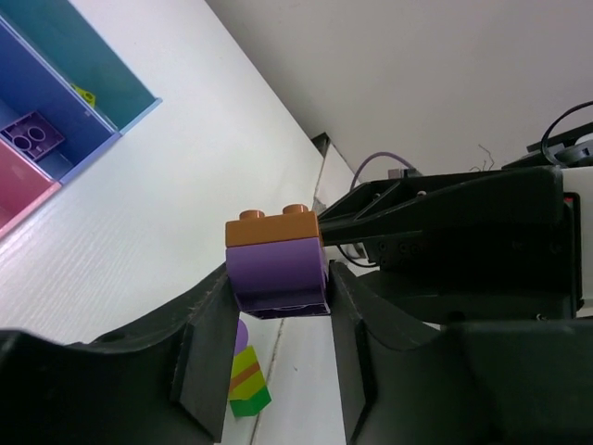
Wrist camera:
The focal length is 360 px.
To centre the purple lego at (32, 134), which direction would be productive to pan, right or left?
left

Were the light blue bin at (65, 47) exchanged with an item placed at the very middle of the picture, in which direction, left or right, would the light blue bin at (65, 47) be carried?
right

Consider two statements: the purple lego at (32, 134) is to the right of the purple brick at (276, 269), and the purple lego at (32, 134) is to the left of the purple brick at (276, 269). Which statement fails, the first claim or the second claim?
the first claim

